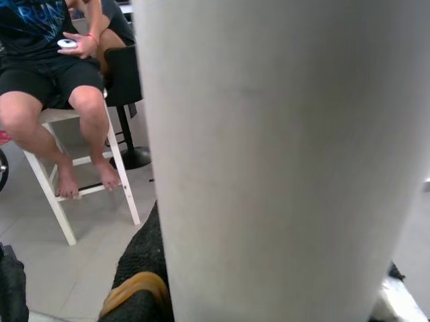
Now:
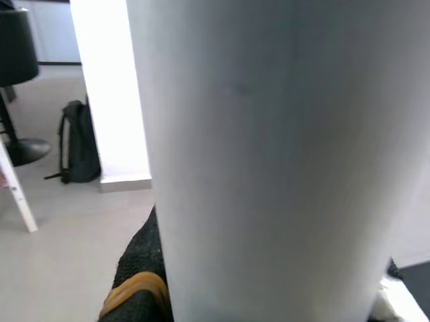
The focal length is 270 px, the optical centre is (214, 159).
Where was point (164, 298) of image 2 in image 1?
on the gripper
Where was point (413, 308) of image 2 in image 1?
on the gripper
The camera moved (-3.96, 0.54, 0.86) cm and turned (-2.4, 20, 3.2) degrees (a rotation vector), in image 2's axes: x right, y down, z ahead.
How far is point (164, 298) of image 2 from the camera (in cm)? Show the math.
Match in image 1: it moves with the camera, so can't triangulate
Depth by eye ≈ 6.6 cm
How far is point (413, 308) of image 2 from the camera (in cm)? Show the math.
Match in image 1: it moves with the camera, so can't triangulate
Depth by eye ≈ 6.1 cm
